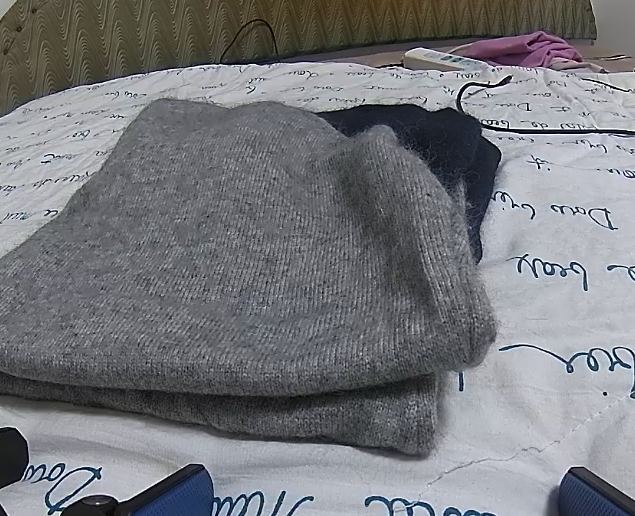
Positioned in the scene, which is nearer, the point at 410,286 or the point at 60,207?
the point at 410,286

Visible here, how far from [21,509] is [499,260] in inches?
8.15

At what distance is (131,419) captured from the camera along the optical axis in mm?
162

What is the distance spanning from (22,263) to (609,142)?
1.360 ft

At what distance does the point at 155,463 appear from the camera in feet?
0.488

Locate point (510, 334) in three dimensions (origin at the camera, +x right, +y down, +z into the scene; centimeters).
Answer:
(6.9, 2.6, 18.1)

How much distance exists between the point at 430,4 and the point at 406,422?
4.964 ft

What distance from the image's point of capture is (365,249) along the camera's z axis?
0.188 m

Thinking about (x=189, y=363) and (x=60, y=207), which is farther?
(x=60, y=207)

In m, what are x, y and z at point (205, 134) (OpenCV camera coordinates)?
(-0.056, -0.061, 0.256)

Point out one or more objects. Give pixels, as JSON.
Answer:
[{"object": "cable", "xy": [602, 132]}]

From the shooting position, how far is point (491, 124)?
0.438 meters

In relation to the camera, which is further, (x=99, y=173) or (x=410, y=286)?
(x=99, y=173)

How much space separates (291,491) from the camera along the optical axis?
133mm

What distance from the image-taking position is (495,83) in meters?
0.593

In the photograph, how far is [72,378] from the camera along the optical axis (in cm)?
15.8

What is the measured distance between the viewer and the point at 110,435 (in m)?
0.158

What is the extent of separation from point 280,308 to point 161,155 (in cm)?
11.4
